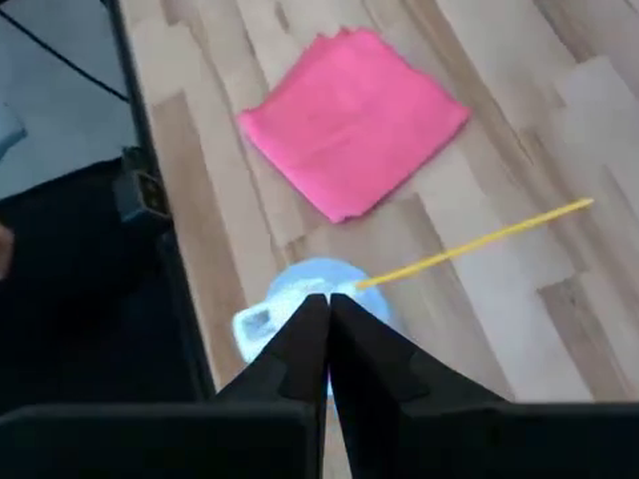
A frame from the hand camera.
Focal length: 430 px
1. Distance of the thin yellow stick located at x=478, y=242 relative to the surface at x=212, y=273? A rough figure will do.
~233 mm
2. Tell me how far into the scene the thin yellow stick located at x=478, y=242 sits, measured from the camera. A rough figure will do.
~350 mm
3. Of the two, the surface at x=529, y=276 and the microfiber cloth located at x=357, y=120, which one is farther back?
The microfiber cloth located at x=357, y=120
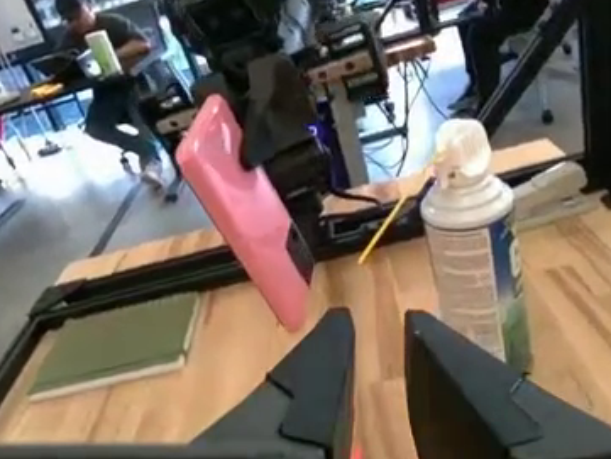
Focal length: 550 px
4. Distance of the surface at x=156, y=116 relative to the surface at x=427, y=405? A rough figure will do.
~372 mm
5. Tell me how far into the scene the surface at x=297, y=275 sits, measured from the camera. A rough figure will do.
~361 mm
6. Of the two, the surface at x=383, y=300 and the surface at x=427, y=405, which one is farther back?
The surface at x=383, y=300
